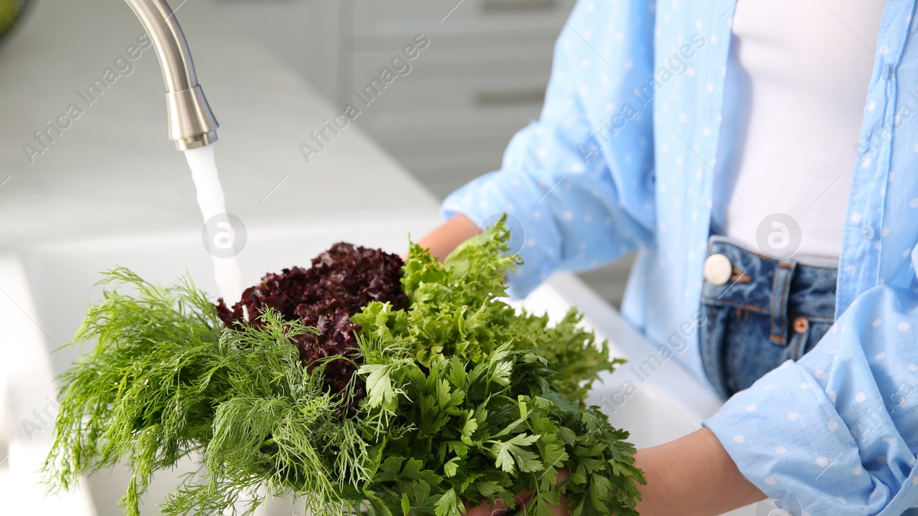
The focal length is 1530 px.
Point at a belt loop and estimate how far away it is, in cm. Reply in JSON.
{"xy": [781, 300], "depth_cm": 116.9}
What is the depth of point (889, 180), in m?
1.04
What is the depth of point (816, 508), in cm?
96.2
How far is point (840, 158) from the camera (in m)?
1.14
